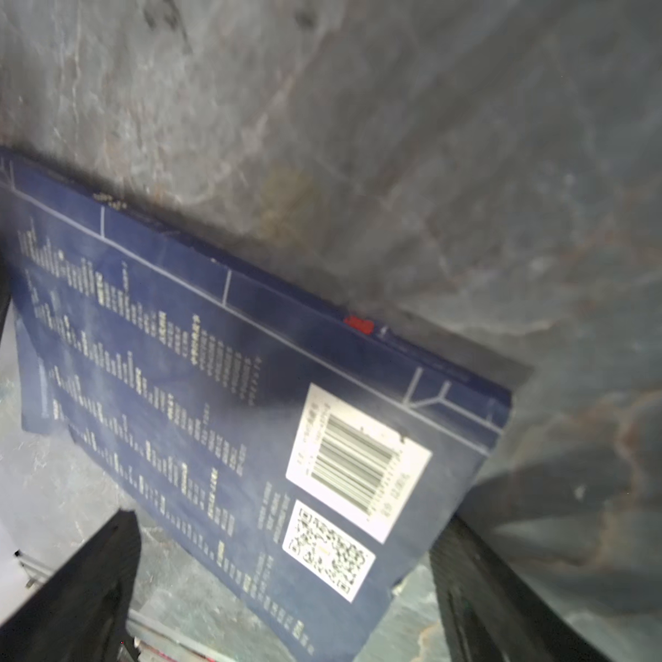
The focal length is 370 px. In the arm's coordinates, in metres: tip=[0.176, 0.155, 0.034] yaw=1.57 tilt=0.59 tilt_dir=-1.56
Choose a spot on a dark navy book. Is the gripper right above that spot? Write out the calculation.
Dark navy book: at (291, 435)
Where the gripper would land: (304, 493)
Error right in the image ≈ -0.005 m
Error up in the image ≈ 0.017 m
Image right, in the arm's axes = (cos(yaw), sin(yaw)) = (cos(1.57), sin(1.57)) = (0.001, 1.000)
Image up, in the arm's axes = (-sin(yaw), cos(yaw)) = (-1.000, 0.001)
Move = error right × image right + error up × image up = -0.005 × (0.001, 1.000) + 0.017 × (-1.000, 0.001) = (-0.017, -0.005) m
Target = tip + move = (0.176, 0.155) + (-0.017, -0.005) = (0.159, 0.150) m
Length of the move = √((-0.017)² + (-0.005)²) = 0.018 m
Lined up (within 0.02 m)? 0.018 < 0.02, so yes
